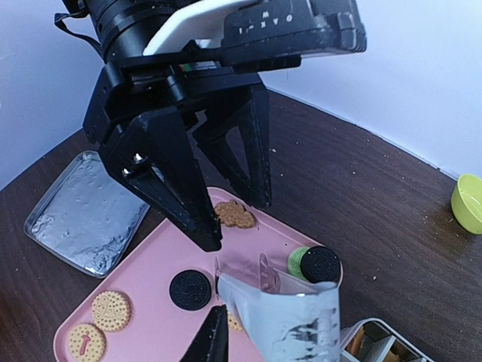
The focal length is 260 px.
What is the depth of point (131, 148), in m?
0.112
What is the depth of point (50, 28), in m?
0.336
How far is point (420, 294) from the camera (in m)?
0.253
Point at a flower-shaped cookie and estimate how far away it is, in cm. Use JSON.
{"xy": [235, 215], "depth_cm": 31.9}
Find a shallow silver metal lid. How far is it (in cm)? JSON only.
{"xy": [83, 212], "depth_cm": 32.2}
